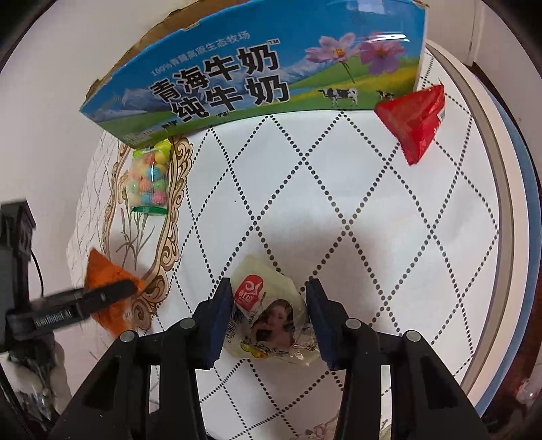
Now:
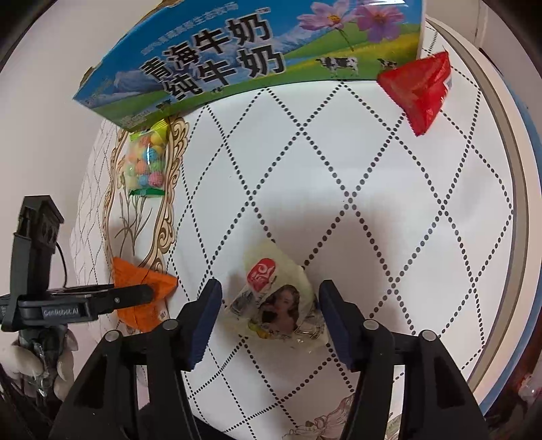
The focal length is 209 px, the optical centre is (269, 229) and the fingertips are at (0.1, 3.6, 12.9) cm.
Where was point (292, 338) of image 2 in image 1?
[290, 353]
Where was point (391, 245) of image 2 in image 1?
[384, 267]
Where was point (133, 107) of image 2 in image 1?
[139, 124]
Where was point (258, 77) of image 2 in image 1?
[263, 105]
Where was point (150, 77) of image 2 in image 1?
[159, 98]
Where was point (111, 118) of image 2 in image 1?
[113, 133]
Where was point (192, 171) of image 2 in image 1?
[196, 192]
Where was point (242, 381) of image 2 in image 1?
[243, 393]
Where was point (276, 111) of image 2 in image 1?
[280, 139]
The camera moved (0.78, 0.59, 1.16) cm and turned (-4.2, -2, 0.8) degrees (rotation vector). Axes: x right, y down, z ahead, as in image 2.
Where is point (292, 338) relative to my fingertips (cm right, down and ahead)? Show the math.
In image 1: (290, 353)
Lens distortion: too large to triangulate
Depth by eye ≈ 12.0 cm
Right of the camera ≈ 1.5 cm
Down from the camera ≈ 6.9 cm
From the fingertips = (right, down, depth) - fingertips = (1.5, 6.9, 12.0) - (0.1, 3.6, 12.9) = (1.4, 3.3, -0.9) cm
Between the fingers? no
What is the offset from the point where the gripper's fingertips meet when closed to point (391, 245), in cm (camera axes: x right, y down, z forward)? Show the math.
In image 1: (384, 267)
Lens distortion: too large to triangulate
Depth by eye ≈ 11.1 cm
Right of the camera ≈ 7.4 cm
Down from the camera ≈ 0.9 cm
From the fingertips = (right, down, depth) - fingertips = (7.4, 0.9, 11.1) - (0.1, 3.6, 12.9) = (7.3, -2.7, -1.8) cm
Between the fingers? no
